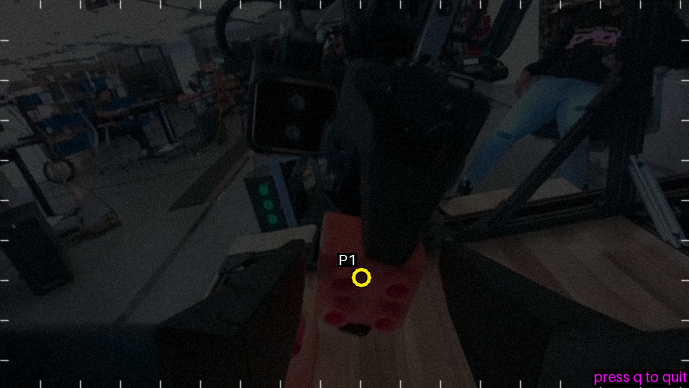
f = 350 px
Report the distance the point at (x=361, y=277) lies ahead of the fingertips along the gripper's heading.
0.007 metres.
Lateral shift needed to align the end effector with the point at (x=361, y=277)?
Left 0.005 metres.
